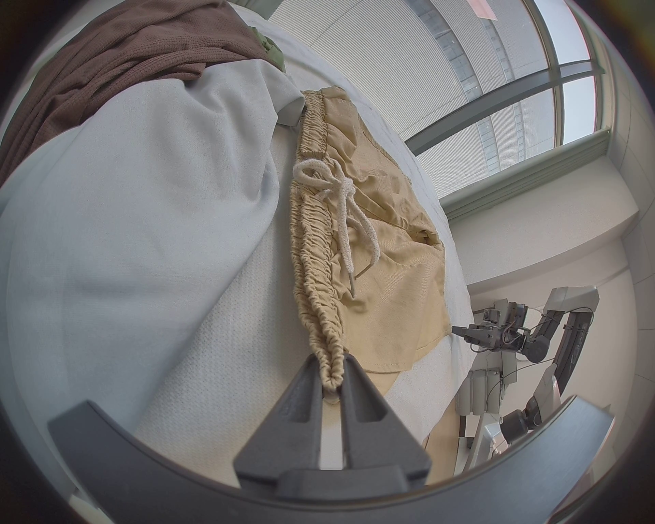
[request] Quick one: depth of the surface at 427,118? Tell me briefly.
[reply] The scene depth at the surface at 427,118 is 100 centimeters.
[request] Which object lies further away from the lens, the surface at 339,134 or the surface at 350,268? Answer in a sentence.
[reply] In terms of distance to the camera, between the surface at 339,134 and the surface at 350,268 the larger belongs to the surface at 339,134.
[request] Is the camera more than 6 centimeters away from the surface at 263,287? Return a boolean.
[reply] True
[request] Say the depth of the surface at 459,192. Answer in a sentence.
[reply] From the viewpoint of this photo, the surface at 459,192 is 147 centimeters away.
